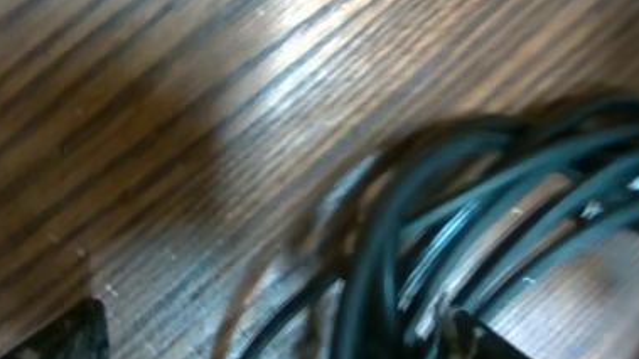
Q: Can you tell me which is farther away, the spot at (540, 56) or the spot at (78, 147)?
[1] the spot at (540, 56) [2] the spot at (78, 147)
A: 1
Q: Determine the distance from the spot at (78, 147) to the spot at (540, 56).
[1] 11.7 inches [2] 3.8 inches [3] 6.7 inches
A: 2
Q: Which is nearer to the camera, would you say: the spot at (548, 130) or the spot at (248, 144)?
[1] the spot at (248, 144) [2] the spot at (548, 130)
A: 1
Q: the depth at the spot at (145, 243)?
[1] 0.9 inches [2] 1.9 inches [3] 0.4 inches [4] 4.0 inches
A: 4
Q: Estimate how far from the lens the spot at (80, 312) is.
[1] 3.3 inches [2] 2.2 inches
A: 1
